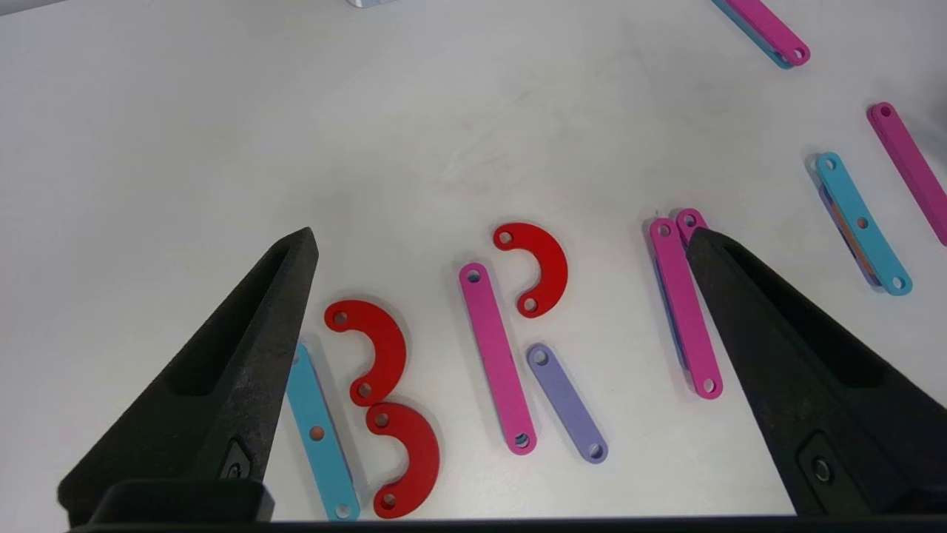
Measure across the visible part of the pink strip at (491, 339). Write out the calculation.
Physical span ≈ 13.2 cm
Edge pixels: (469, 263), (525, 454)
Apparent span = sqrt((525 - 469)^2 + (454 - 263)^2) = 199 px
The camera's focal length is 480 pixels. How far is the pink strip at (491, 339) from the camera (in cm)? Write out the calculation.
Depth = focal length * physical span / apparent span = 480 * 13.2 / 199 = 31.8 cm
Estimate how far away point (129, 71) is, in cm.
34.7
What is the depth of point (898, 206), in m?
0.374
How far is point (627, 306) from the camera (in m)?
0.342
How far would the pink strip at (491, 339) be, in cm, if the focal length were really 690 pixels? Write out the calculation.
Depth = focal length * physical span / apparent span = 690 * 13.2 / 199 = 45.8 cm
